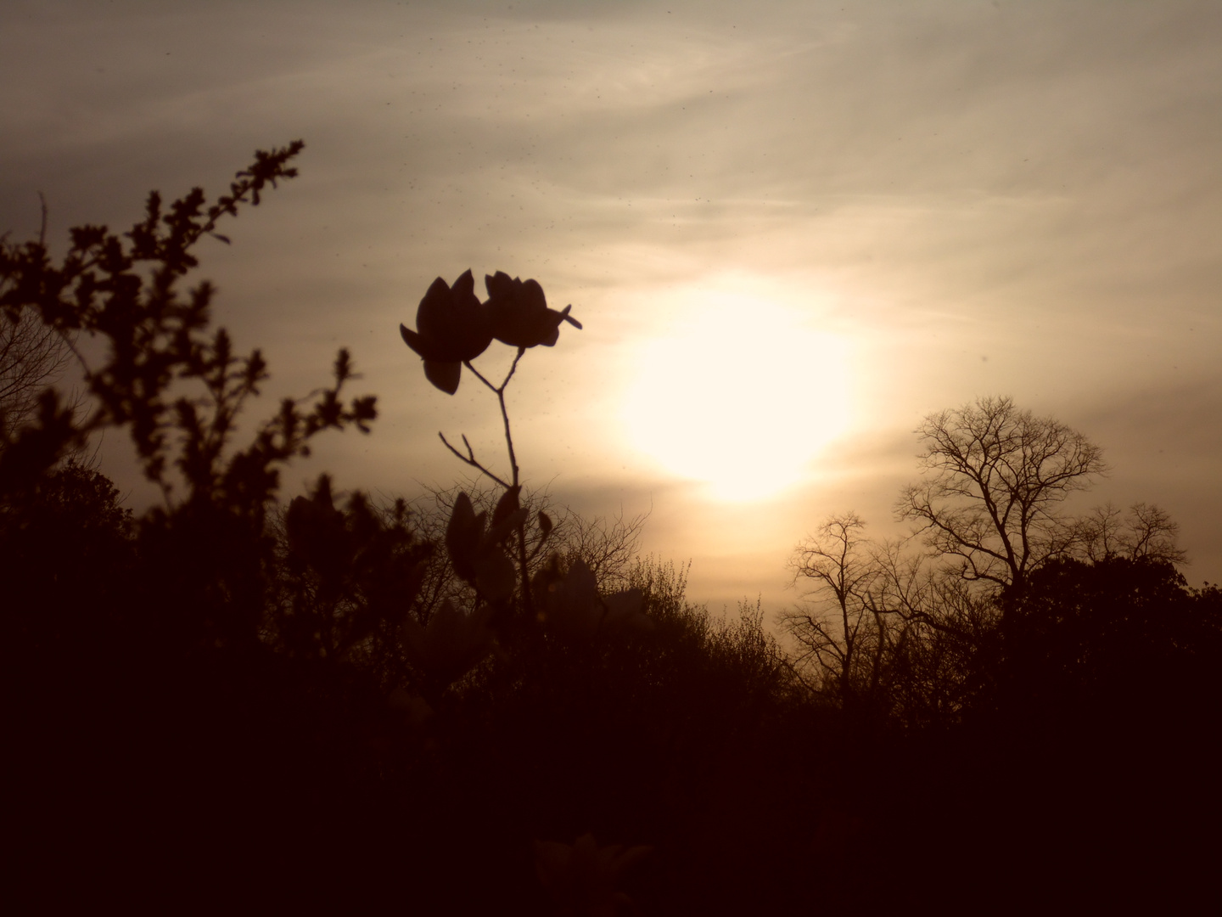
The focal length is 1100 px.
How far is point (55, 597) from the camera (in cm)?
80.0
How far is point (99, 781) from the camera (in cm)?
68.8
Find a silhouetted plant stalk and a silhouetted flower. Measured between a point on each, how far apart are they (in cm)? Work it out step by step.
Silhouetted plant stalk: pixel (467, 341), depth ≈ 89.4 cm
Silhouetted flower: pixel (449, 330), depth ≈ 88.8 cm
Difference in the image plane ≈ 1.6 cm
Depth difference = 89.4 − 88.8 = 0.6 cm
Straight-line distance = √(difference in the image plane² + depth difference²) = √(1.6² + 0.6²) = 1.7 cm
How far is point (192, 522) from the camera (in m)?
0.813
